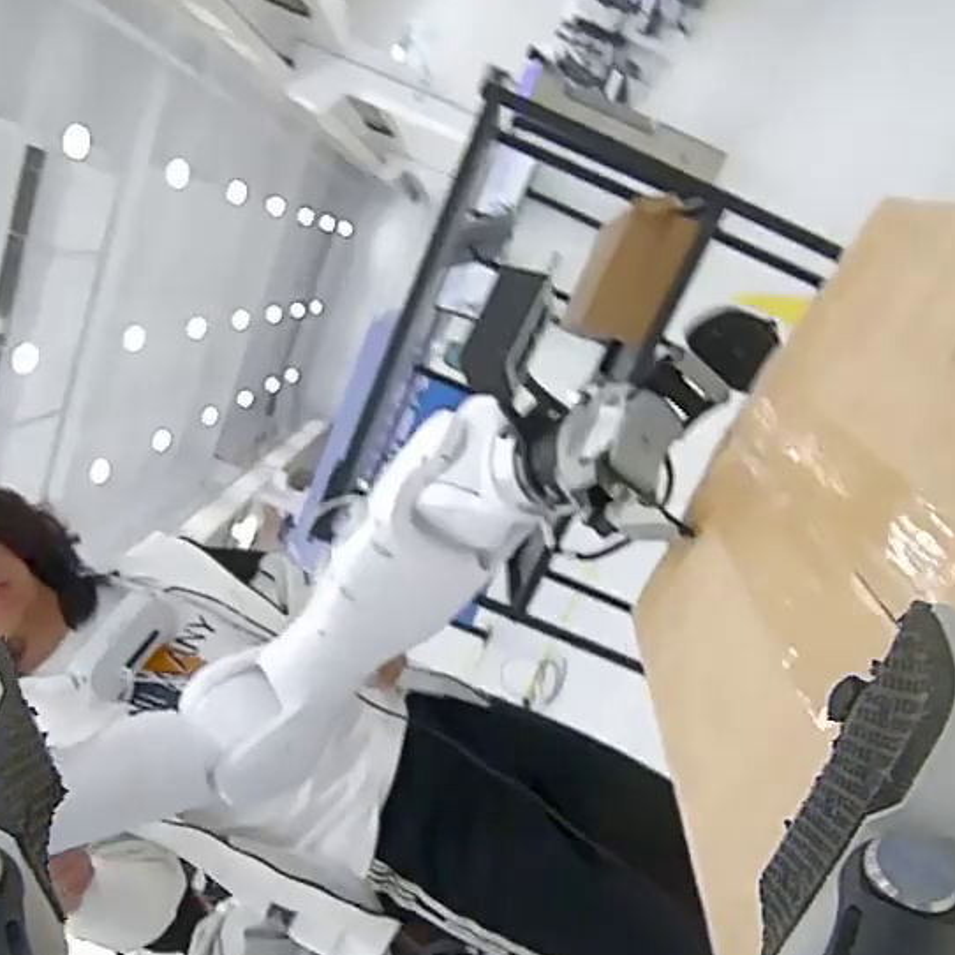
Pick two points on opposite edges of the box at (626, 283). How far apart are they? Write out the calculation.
Actual span ≈ 22.4 cm
Edge pixels: (602, 339), (666, 195)
Apparent span = √((666 - 602)² + (339 - 195)²) = 158 px
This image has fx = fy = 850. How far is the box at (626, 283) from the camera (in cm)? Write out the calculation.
Distance = focal length × actual span / apparent span = 850 × 22.4 / 158 = 120.5 cm
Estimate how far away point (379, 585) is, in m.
0.685
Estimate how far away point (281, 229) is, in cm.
544.8
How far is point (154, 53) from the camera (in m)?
3.928
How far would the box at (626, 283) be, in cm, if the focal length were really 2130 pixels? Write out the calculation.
Distance = focal length × actual span / apparent span = 2130 × 22.4 / 158 = 302.0 cm
